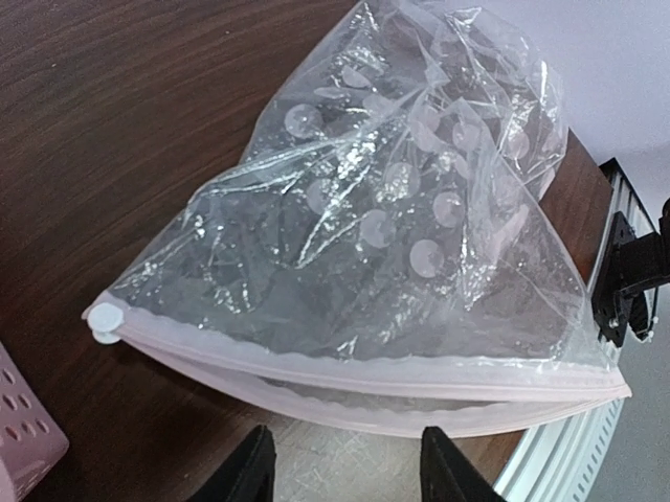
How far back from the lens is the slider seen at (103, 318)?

around 11.9 centimetres

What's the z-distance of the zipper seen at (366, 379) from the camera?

around 11.1 centimetres

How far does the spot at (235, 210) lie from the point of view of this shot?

around 19.1 centimetres

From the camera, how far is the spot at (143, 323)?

around 12.5 centimetres

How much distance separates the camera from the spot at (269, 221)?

around 19.8 centimetres

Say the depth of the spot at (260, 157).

around 21.2 centimetres

